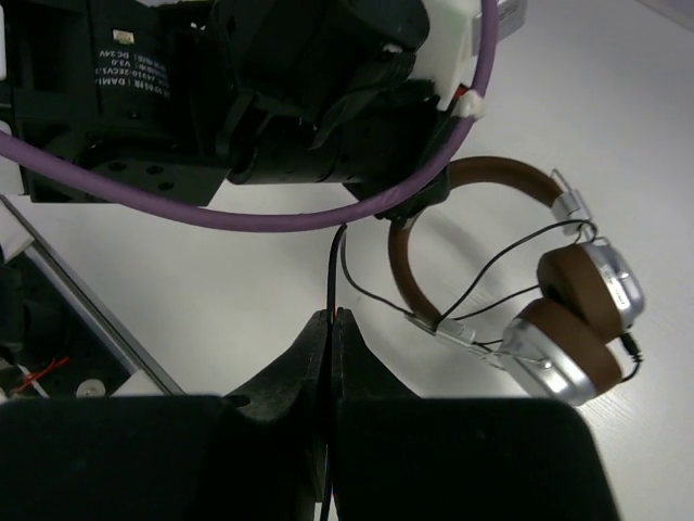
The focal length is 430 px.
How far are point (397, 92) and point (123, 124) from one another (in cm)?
14.1

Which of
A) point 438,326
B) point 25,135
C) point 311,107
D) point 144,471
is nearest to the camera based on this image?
point 144,471

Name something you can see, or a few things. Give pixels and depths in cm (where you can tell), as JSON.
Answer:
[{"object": "headphones", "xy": [576, 326], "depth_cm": 26.2}, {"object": "brown headband", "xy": [405, 261], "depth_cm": 32.4}, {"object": "thin black cord", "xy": [510, 248]}]

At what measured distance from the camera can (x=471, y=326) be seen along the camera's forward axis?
0.430 m

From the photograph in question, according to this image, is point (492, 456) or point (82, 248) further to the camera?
point (82, 248)

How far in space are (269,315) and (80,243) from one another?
9.33 inches

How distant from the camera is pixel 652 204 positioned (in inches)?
17.82

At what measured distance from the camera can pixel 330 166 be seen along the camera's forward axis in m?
0.233

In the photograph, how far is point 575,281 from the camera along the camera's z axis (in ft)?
0.867

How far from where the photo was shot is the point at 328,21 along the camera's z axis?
15.0cm

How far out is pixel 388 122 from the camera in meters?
0.246

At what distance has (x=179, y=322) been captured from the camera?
449mm

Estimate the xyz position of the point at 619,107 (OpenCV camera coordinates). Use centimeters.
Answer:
(31.1, -17.9, 48.6)

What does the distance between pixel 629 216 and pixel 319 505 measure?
19.28 inches

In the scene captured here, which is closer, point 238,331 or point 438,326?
point 438,326

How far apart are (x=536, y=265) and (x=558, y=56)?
10.46 inches

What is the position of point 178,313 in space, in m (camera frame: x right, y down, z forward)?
(-0.181, 0.052, 0.453)

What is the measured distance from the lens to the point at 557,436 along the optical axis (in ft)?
0.103
